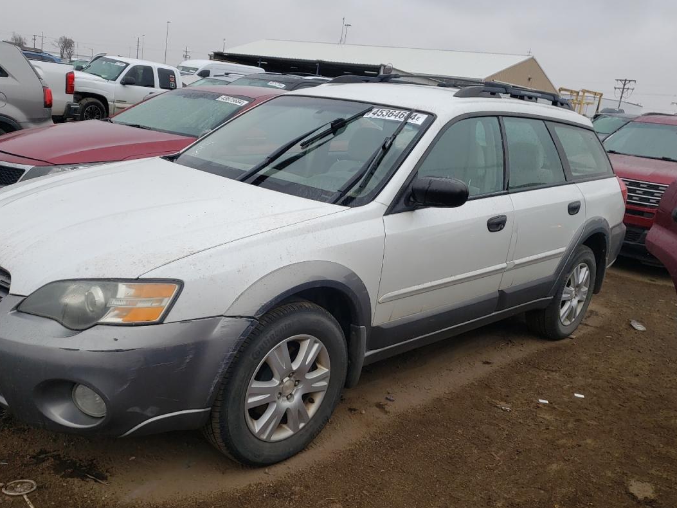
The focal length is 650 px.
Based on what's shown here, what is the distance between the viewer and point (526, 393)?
13.8 ft

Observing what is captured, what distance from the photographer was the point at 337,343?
3.06m

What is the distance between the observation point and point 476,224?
3736 millimetres

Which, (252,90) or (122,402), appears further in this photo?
(252,90)

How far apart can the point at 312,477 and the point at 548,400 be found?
188 cm

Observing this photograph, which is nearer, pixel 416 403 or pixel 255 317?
pixel 255 317

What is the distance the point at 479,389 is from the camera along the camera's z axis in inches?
164

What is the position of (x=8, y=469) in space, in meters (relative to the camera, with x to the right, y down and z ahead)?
(-1.41, 0.92, 2.70)

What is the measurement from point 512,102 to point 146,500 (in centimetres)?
329

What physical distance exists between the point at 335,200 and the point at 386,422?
1.27 m

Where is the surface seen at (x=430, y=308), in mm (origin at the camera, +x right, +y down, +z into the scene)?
(511, 307, 3644)

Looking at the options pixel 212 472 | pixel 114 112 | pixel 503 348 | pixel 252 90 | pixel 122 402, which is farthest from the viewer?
pixel 114 112

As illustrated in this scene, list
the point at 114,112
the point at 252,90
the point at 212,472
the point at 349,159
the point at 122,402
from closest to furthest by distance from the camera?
the point at 122,402 → the point at 212,472 → the point at 349,159 → the point at 252,90 → the point at 114,112

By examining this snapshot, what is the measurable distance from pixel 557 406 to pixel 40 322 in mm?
3090

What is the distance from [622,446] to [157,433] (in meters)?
2.55

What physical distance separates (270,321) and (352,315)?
1.87 feet

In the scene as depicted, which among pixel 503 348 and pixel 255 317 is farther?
pixel 503 348

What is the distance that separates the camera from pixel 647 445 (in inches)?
147

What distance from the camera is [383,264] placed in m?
3.22

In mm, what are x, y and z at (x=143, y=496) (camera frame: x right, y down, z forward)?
(-816, 1017, 2667)

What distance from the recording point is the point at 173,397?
248 centimetres

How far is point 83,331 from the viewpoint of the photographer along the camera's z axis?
7.74ft

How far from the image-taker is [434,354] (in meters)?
4.62
